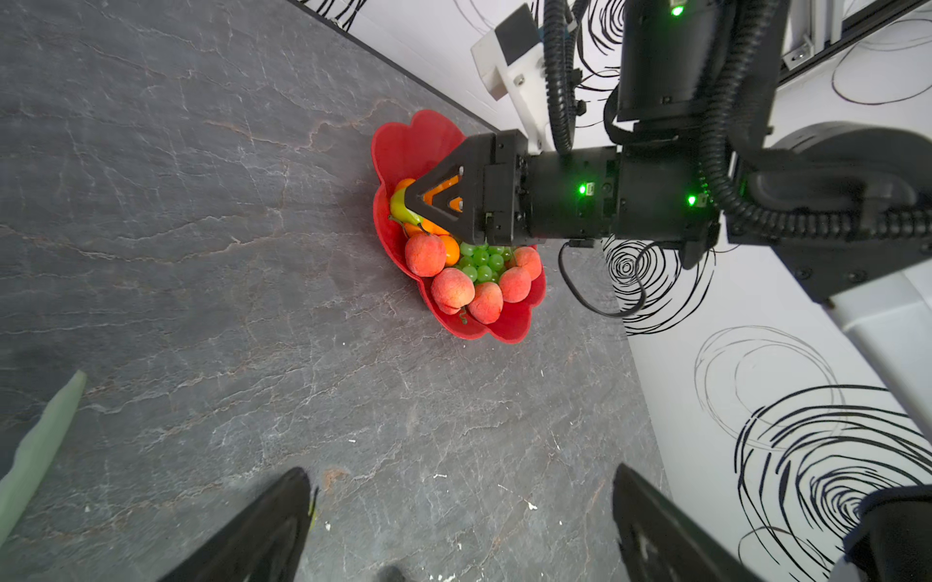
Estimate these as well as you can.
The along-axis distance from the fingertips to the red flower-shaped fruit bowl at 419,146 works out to 32.7 centimeters.
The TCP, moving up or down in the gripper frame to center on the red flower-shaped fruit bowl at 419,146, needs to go 6.4 centimeters up.
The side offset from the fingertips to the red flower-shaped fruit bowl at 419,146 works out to 4.4 centimeters to the left.
